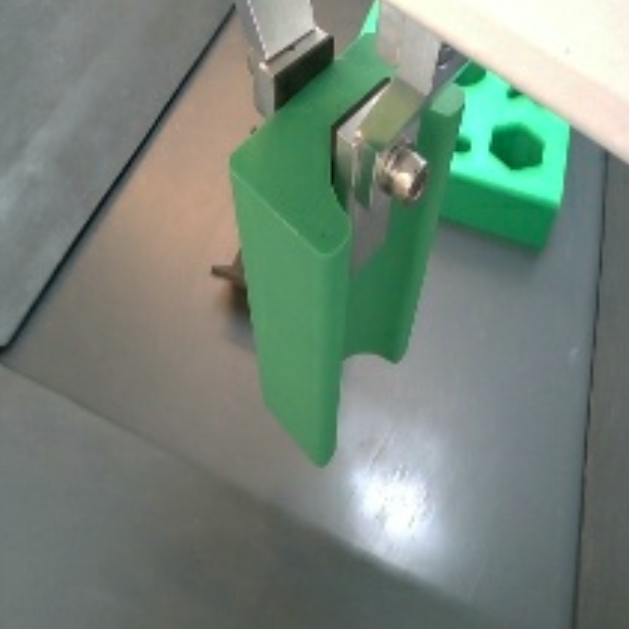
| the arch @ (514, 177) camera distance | 42.1 cm |
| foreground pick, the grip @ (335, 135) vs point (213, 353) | the grip @ (335, 135) |
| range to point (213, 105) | 56.9 cm |
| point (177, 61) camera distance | 58.5 cm |
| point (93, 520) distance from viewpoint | 28.8 cm |
